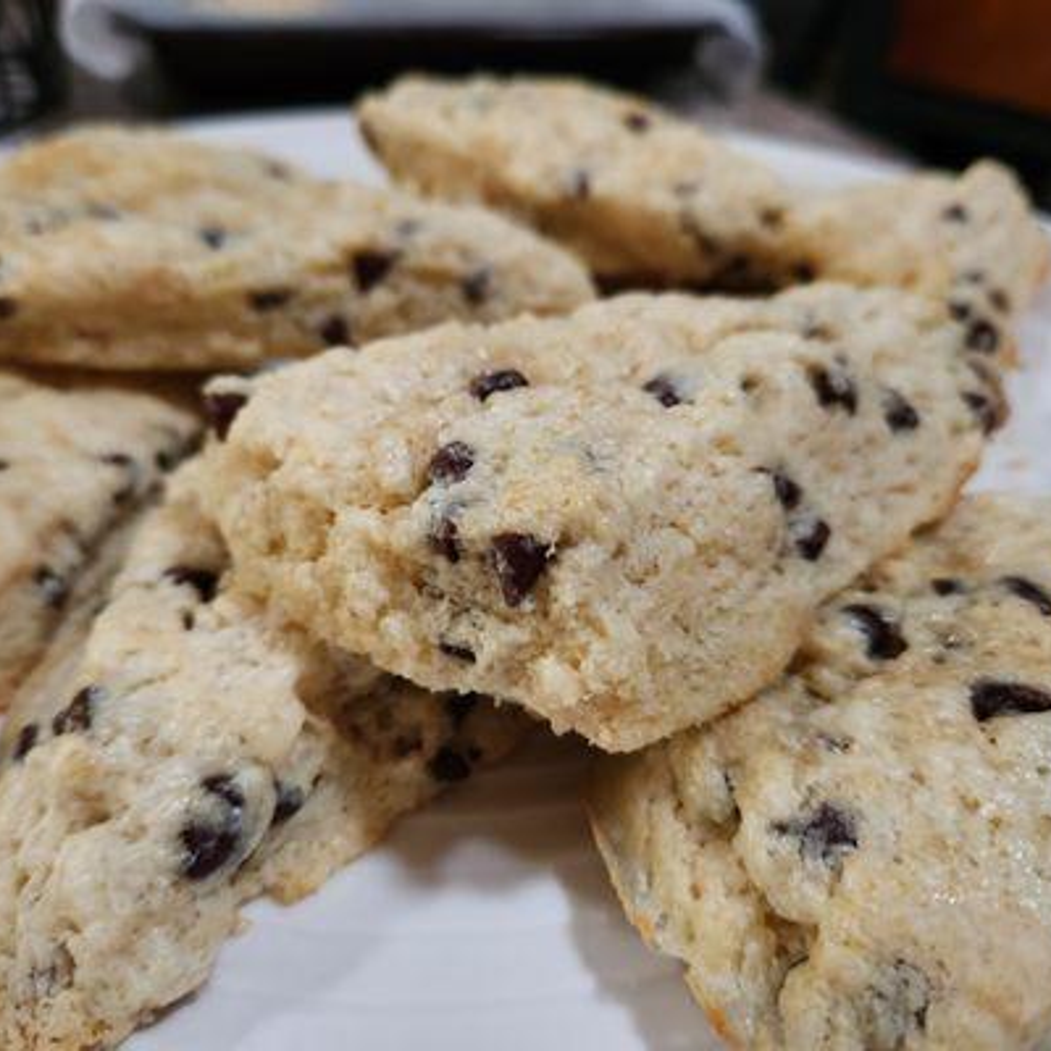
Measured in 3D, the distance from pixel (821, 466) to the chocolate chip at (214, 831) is 3 in.
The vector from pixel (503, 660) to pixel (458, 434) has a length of 1 in.
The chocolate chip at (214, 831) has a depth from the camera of 7 in.
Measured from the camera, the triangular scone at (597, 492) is 7 in away.
